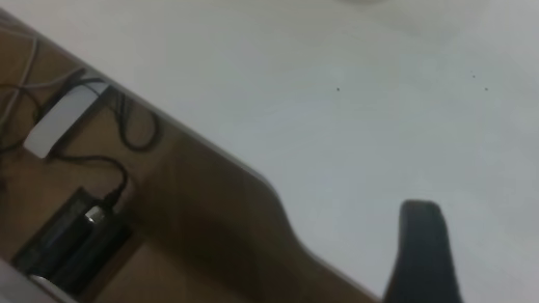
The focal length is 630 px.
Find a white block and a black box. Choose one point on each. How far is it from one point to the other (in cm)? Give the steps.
White block: pixel (57, 119), depth ≈ 132.0 cm
Black box: pixel (73, 249), depth ≈ 117.0 cm
Difference across the image ≈ 24.9 cm
Depth difference = 132.0 - 117.0 = 15.0 cm
Distance = √(difference across the image² + depth difference²) = √(24.9² + 15.0²) = 29.1 cm
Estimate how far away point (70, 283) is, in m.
1.150
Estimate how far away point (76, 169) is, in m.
1.288
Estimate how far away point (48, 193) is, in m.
1.268
